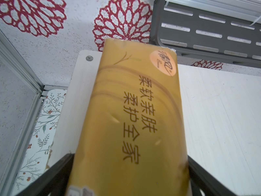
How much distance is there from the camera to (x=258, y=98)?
0.721 feet

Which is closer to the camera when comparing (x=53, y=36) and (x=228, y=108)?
(x=228, y=108)

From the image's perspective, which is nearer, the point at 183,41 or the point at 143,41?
the point at 183,41

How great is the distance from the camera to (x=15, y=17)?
28.5cm

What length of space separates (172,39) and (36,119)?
1.873ft

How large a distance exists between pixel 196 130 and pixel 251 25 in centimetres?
32.2

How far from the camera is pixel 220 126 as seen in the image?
0.579ft

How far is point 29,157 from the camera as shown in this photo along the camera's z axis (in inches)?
15.20

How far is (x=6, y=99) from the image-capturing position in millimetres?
380

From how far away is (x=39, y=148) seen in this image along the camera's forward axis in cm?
40.3

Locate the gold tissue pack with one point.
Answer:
(132,119)

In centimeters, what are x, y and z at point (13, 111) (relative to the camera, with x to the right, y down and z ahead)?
(-44.9, 4.7, 41.0)

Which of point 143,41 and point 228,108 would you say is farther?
point 143,41

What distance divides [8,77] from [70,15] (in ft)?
1.067

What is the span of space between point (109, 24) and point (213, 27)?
0.876 feet

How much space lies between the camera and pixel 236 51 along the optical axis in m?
0.286

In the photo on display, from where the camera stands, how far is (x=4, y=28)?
1.017 feet

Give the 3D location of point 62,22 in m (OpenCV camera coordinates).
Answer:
(-0.190, -0.199, 0.301)
